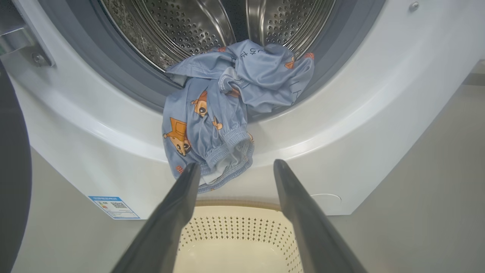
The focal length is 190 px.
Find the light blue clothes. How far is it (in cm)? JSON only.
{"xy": [227, 106], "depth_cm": 20.0}
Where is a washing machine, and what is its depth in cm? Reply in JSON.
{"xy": [341, 132], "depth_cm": 23.9}
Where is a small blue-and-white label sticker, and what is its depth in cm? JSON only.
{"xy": [114, 207], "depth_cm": 36.8}
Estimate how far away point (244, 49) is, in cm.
22.1
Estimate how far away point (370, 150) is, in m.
0.255
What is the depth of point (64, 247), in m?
0.387
